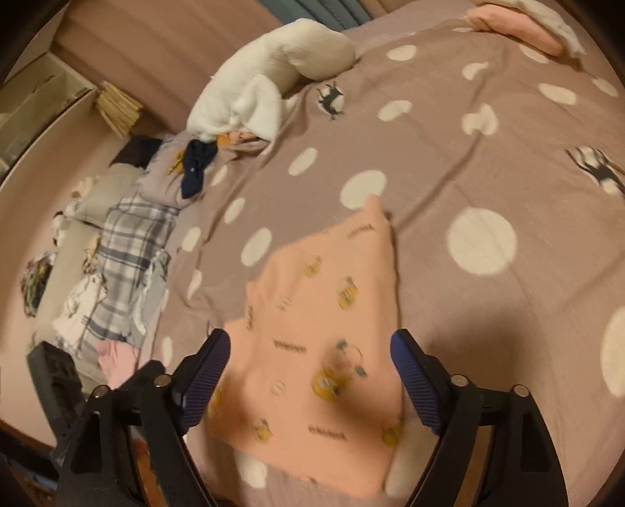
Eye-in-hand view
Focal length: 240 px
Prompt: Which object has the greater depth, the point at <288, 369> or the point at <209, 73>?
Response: point at <209, 73>

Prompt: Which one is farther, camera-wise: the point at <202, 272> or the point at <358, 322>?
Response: point at <202, 272>

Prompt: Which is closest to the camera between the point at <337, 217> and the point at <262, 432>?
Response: point at <262, 432>

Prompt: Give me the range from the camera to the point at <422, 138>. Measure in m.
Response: 0.261

